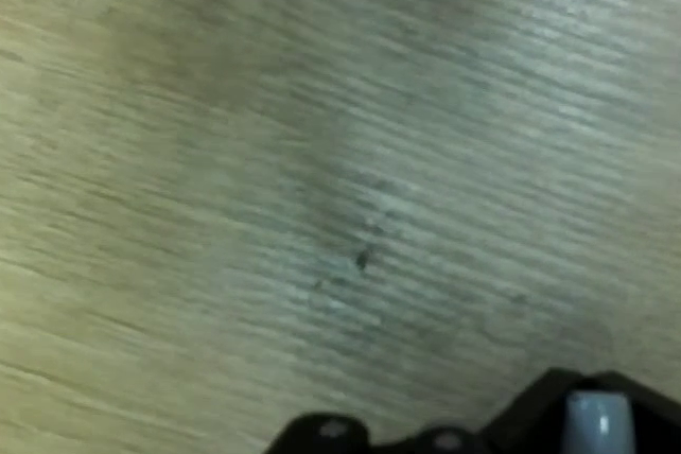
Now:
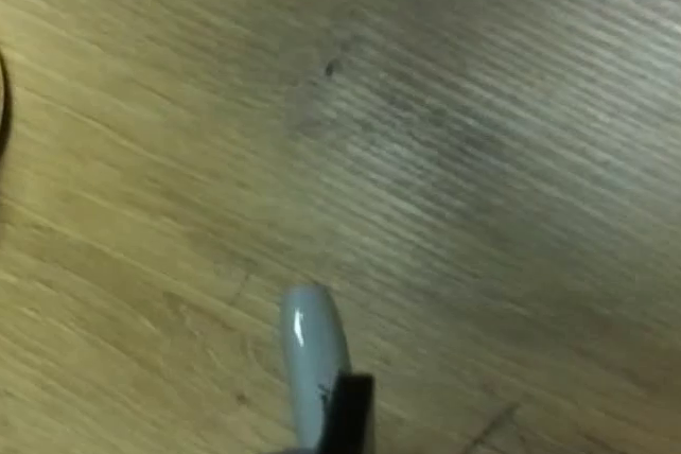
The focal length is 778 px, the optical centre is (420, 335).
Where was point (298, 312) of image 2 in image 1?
out of view
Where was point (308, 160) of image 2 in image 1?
[350, 387]
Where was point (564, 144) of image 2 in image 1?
out of view
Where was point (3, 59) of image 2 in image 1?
out of view
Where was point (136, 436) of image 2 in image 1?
out of view
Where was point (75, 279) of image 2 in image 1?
out of view
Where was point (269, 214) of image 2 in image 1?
out of view
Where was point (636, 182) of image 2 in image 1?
out of view
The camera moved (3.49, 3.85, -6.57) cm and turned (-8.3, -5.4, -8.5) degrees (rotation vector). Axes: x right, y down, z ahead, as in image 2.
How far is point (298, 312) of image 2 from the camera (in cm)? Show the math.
Match in image 1: out of view, so can't triangulate
Depth by eye ≈ 22.9 cm
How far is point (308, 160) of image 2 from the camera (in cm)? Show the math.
Match in image 1: (350, 387)
Lens distortion: small
Corrected for the turn = (350, 387) rotated by (8.3, 5.4, 8.5) degrees = (425, 269)
Disparity in x = 425 - 308 = 117 px
Pixels from centre = 425 - 420 = 5 px
Depth = (focal length × move right - pixels from centre × move ahead) / disparity = (778 × 3.49 - 5 × (-6.57)) / 117 = (2715.22 - (-32.85)) / 117 = 2748.07 / 117 = 23.5 cm
